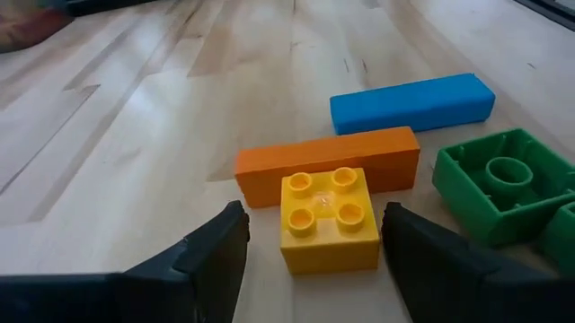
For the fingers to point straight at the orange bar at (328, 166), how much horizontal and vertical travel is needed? 0.5 cm to the right; 1.6 cm up
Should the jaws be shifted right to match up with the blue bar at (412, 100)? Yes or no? yes
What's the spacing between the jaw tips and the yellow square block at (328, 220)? roughly 1.3 cm
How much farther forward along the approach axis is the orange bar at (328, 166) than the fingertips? roughly 1.0 cm
